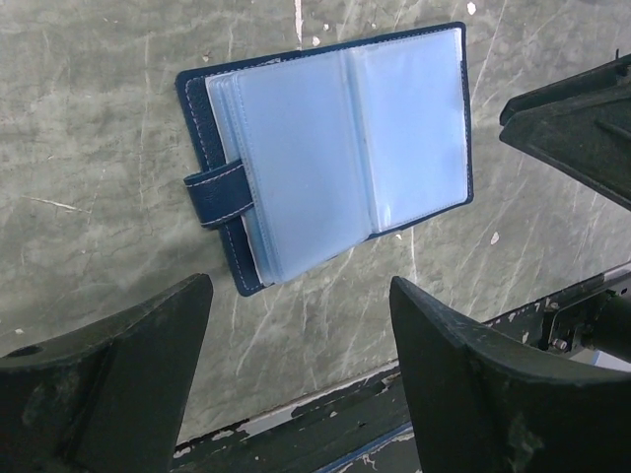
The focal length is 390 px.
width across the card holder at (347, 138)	9.6 cm.
